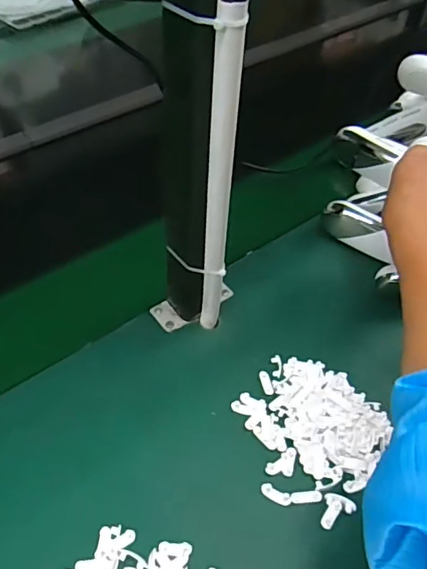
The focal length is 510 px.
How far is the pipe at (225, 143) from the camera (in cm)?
46.4
